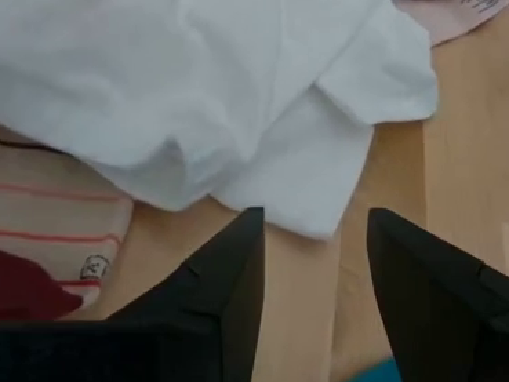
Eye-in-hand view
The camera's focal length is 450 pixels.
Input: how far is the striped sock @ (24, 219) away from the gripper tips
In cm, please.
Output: 12.9 cm
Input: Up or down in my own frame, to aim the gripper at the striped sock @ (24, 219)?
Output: down
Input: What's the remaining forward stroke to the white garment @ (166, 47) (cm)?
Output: 8.3 cm
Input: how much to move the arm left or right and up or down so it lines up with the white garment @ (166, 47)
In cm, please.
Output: 5.5 cm left, 3.4 cm up
